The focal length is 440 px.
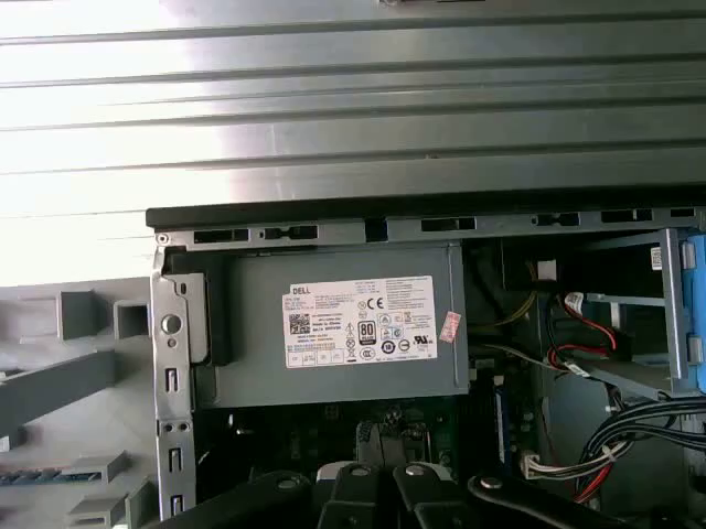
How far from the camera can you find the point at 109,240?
378mm

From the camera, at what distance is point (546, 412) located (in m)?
0.37

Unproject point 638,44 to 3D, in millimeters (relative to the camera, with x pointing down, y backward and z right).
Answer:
(-204, -390, 258)

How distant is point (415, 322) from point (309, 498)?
0.13 metres

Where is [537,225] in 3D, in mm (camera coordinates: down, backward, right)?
(-22, -217, 93)

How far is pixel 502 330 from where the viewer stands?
1.225ft

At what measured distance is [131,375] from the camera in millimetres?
369

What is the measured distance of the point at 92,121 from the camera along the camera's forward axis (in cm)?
38.1

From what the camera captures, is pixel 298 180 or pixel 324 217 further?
pixel 298 180

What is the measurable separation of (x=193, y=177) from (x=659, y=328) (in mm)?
421

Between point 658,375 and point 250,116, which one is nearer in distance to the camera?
point 658,375

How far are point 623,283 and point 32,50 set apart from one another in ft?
1.66

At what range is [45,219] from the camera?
0.38m

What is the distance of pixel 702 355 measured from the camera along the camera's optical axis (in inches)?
8.62

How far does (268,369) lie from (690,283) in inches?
8.68

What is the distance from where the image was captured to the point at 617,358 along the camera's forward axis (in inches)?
11.55

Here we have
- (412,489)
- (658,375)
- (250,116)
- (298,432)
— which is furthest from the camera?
(250,116)

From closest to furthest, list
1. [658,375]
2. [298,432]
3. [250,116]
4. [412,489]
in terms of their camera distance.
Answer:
[412,489] → [658,375] → [298,432] → [250,116]

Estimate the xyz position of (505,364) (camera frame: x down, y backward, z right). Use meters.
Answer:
(0.078, -0.361, 0.128)

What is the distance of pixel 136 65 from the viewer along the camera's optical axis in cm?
38.3

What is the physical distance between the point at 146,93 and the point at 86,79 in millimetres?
54

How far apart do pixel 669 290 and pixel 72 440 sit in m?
0.45
